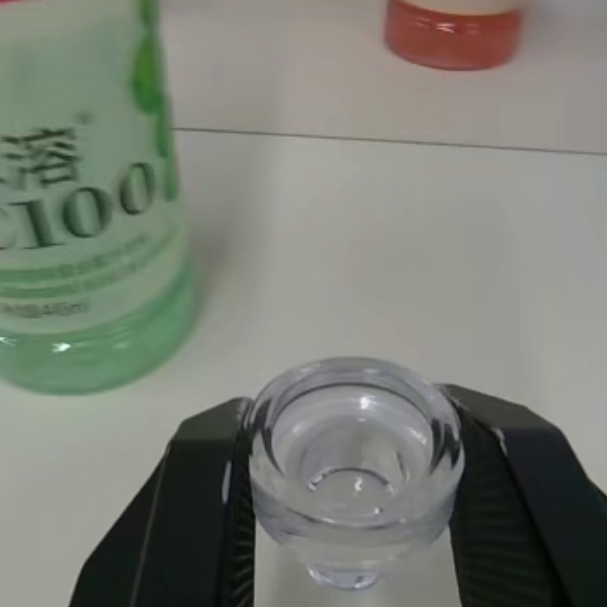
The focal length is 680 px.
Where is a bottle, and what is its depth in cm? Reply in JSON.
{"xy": [457, 4], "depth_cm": 28.2}
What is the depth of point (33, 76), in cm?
11.8
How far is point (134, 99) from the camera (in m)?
0.14
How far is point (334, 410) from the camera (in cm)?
9.5
